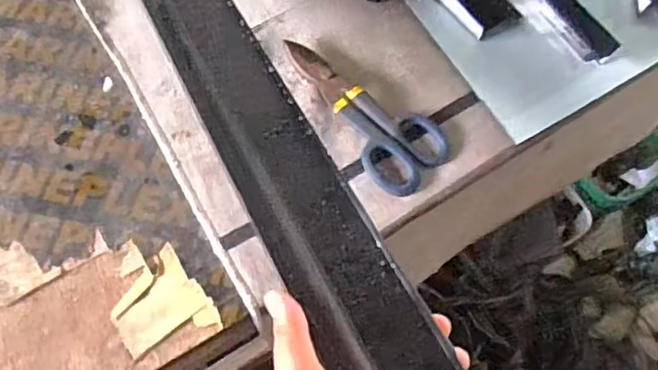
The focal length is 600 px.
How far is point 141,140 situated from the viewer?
60.4 centimetres

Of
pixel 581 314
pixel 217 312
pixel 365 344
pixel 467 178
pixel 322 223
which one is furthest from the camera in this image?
pixel 581 314

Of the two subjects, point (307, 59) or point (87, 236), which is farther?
point (307, 59)

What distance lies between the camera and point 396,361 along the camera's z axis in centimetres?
35.6

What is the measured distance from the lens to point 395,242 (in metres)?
0.796

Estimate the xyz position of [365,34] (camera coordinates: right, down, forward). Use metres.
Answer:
(0.041, -0.160, 0.651)

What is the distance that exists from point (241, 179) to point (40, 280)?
24.4 cm

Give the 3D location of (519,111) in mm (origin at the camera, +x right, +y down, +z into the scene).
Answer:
(194, -74, 605)

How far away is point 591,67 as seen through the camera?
615 mm

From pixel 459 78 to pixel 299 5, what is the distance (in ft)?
0.633

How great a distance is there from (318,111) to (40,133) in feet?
0.889

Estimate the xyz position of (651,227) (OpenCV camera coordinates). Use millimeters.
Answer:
(743, 99, 1339)

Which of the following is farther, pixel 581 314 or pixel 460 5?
pixel 581 314

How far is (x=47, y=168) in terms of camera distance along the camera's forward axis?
23.38 inches

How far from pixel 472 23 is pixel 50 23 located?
44.1 centimetres

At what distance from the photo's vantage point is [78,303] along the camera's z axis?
539mm

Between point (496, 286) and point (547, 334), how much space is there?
154 mm

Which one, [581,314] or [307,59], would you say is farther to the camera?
[581,314]

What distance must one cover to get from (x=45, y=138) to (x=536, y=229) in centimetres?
104.9

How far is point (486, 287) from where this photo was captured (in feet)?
4.177

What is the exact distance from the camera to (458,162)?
586 millimetres

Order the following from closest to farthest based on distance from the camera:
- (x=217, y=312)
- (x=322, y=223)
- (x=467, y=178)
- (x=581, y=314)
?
(x=322, y=223) → (x=217, y=312) → (x=467, y=178) → (x=581, y=314)

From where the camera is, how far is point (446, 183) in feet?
1.903
